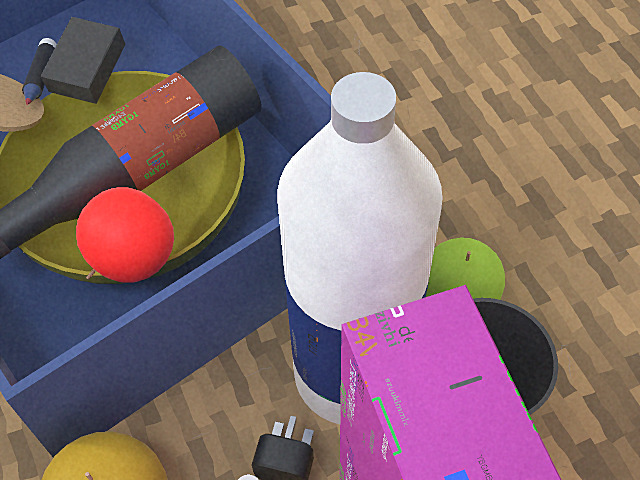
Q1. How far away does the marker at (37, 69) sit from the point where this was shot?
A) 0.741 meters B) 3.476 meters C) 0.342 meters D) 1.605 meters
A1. A

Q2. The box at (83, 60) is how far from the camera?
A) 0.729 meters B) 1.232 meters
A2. A

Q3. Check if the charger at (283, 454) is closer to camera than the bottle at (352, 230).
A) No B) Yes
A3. A

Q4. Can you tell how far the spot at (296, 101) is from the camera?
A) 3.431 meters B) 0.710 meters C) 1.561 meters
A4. B

